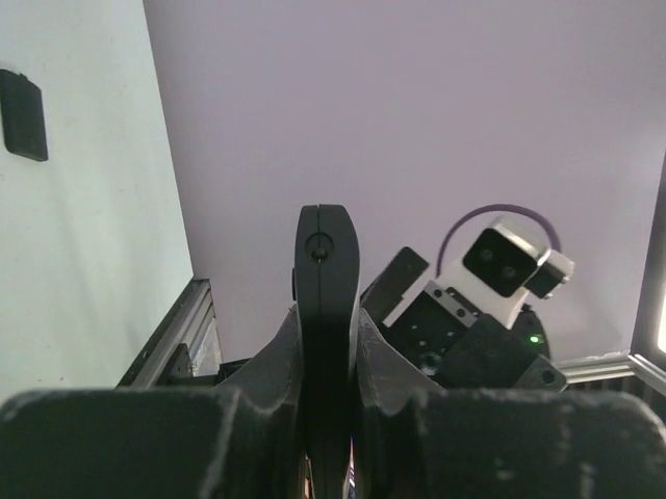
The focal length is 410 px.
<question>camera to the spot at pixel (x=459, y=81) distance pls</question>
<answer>70.6 centimeters</answer>
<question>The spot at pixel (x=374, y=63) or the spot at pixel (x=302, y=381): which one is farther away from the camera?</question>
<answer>The spot at pixel (x=374, y=63)</answer>
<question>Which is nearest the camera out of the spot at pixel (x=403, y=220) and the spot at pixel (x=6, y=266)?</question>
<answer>The spot at pixel (x=6, y=266)</answer>
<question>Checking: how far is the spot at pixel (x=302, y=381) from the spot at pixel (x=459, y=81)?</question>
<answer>73.3 centimeters</answer>
